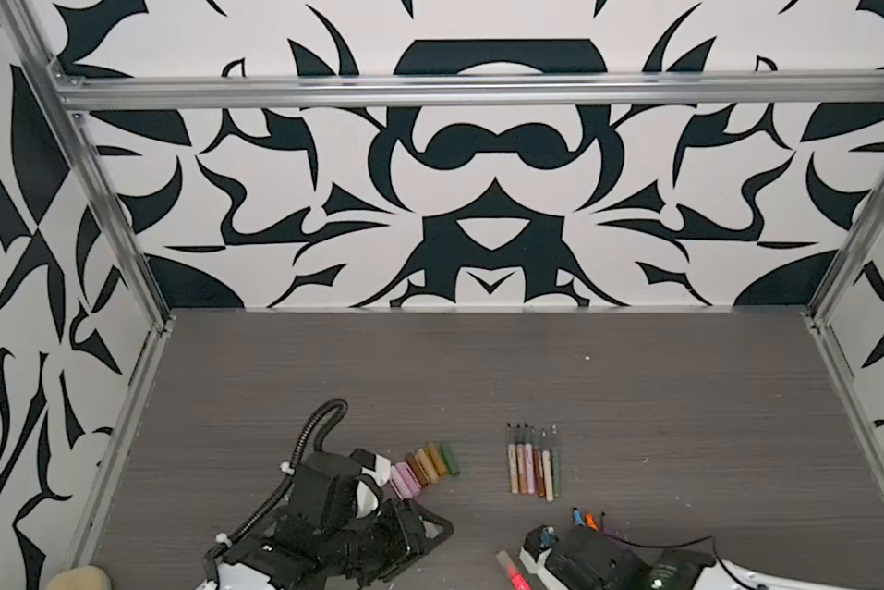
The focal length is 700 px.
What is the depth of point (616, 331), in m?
1.262
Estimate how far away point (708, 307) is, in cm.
127.4
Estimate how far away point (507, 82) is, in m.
0.946
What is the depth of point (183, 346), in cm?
122.4
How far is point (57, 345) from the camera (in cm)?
99.1
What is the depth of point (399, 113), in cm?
100.1
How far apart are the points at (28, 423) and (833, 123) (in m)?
1.194
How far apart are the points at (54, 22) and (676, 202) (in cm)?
90.4
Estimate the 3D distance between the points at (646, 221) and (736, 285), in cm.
22.1
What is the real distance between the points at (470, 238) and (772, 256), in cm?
51.7
